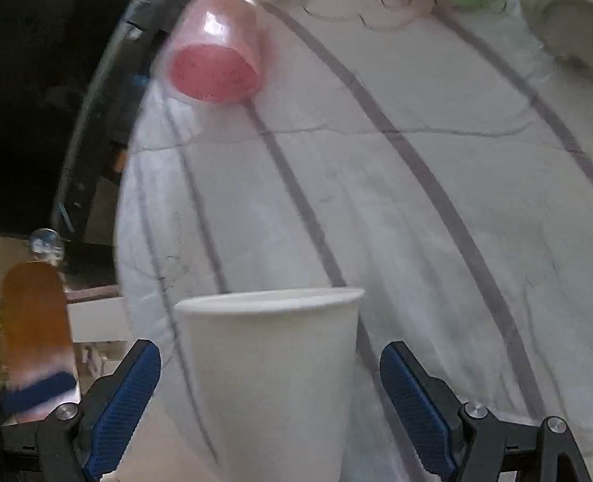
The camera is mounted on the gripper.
What's the distance from my viewpoint to pixel (x=19, y=113)? I need it in millimetres. Answer in JSON. Answer: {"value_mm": 989}
Say the depth of pixel (x=73, y=91). I need it in millimetres. Answer in JSON. Answer: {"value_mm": 1170}
Say the depth of pixel (x=120, y=73). I need it in millimetres. Answer in JSON. Answer: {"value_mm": 1148}
Find the distance between pixel (x=19, y=113) and pixel (x=73, y=91). I need it in millimetres. Answer in JSON. Answer: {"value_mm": 293}
